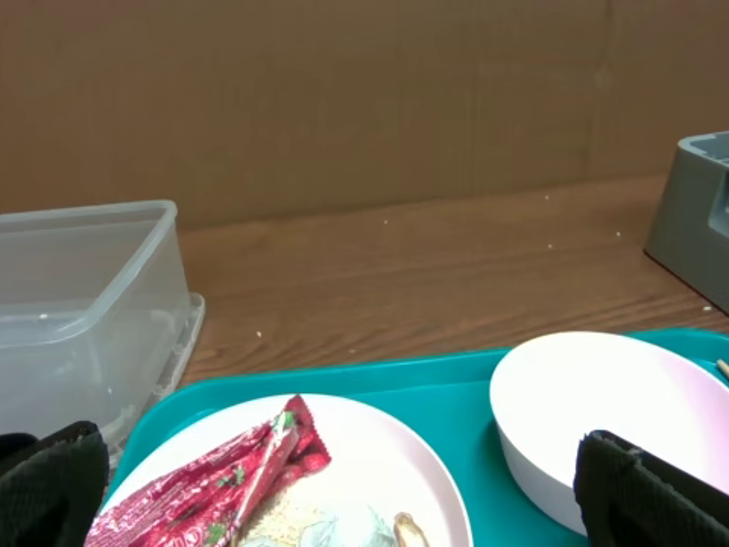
Facing the same way as the lens, would the bowl located at (579, 382) be off to your left or right?
right
Suppose the red wrapper stays put and the gripper edges right from the camera's view. Does the gap between them shrink?
no
